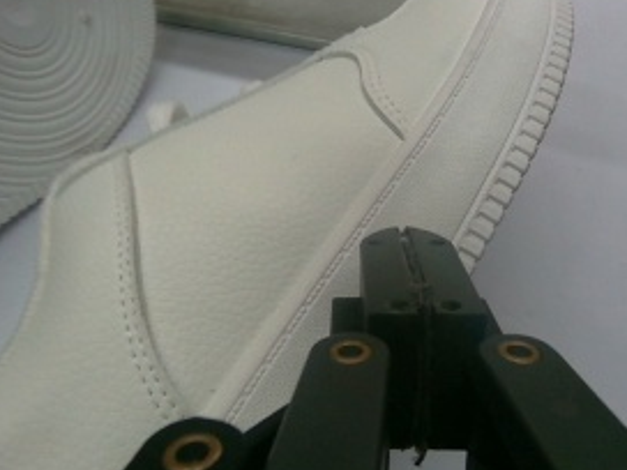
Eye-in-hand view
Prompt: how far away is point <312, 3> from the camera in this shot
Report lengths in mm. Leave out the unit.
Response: 350

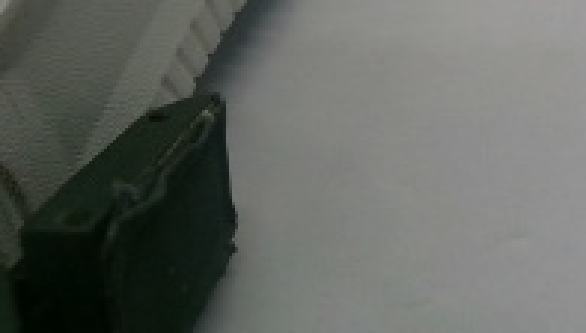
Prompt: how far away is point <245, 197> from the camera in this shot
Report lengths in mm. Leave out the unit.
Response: 116

